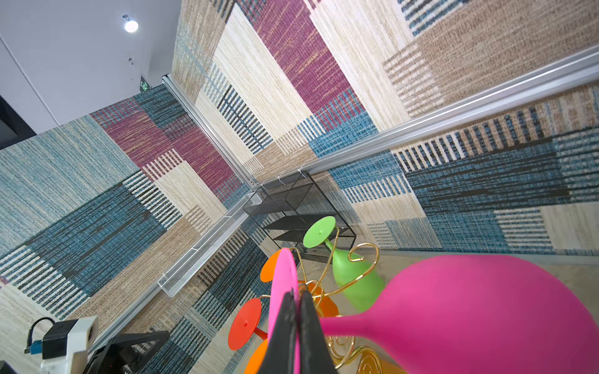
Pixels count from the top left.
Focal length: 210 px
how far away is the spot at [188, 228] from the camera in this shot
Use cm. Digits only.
81.2
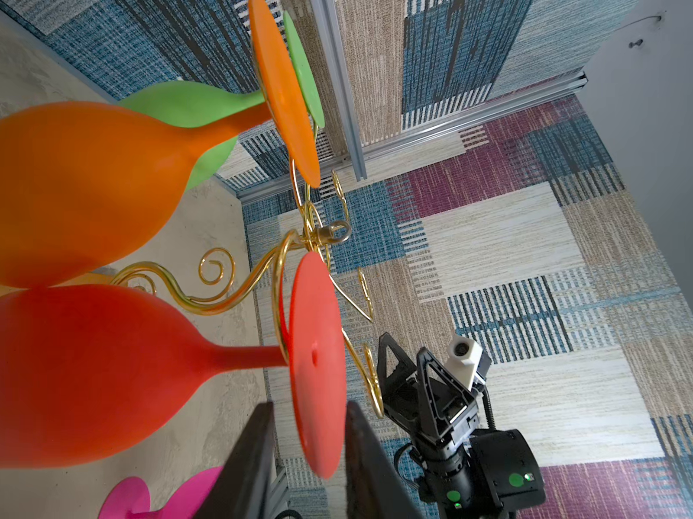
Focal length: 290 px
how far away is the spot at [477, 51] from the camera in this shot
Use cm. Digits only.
61.6
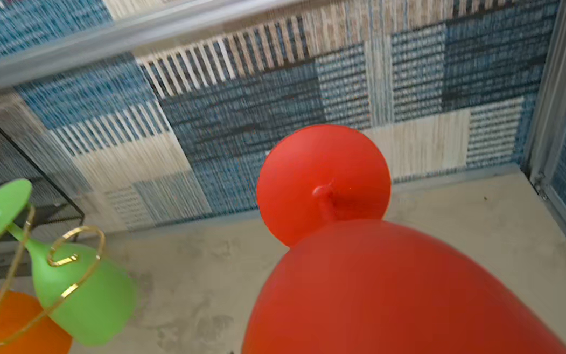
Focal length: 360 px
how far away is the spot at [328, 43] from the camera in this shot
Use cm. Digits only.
52.0
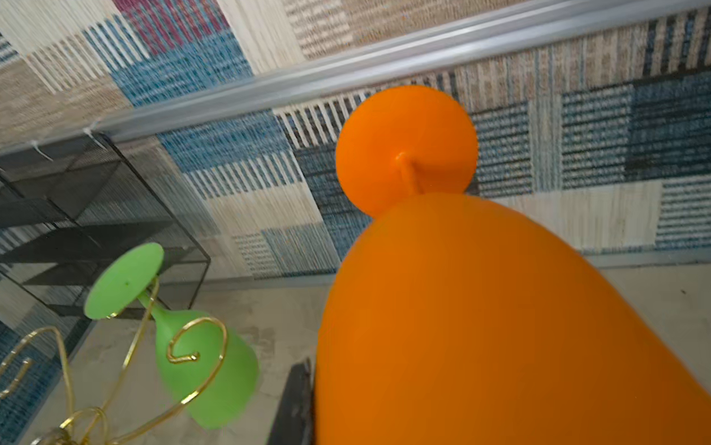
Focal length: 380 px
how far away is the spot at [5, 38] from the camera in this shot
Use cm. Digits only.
46.6
